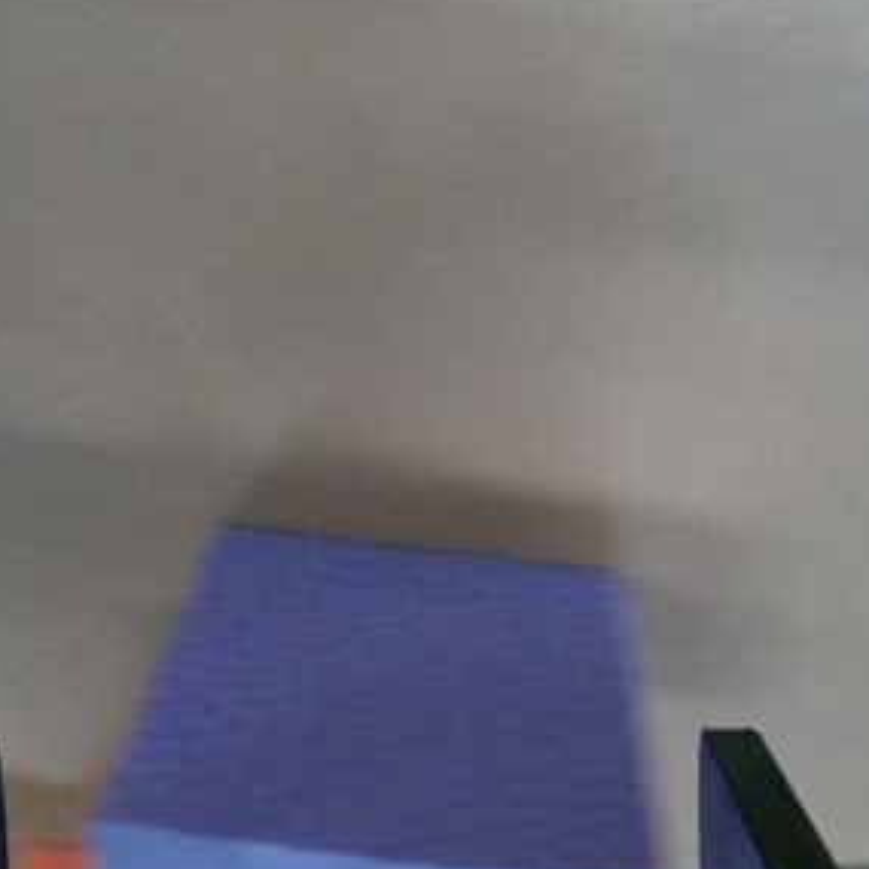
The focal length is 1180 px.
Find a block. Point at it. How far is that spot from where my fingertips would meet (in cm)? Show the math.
Where the fingertips would meet: pixel (353, 754), depth ≈ 16.4 cm
Block: pixel (373, 836), depth ≈ 11.6 cm
Ahead = object depth - fingertip depth = 11.6 - 16.4 = -4.8 cm
Right of the fingertips ≈ 0.5 cm
Down from the fingertips ≈ -0.9 cm
Straight-line distance = sqrt(ahead^2 + right^2 + down^2) = sqrt((-4.8)^2 + 0.5^2 + (-0.9)^2) = 4.9 cm
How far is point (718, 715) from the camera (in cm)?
17.9
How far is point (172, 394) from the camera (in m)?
0.17
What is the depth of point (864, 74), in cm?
14.6
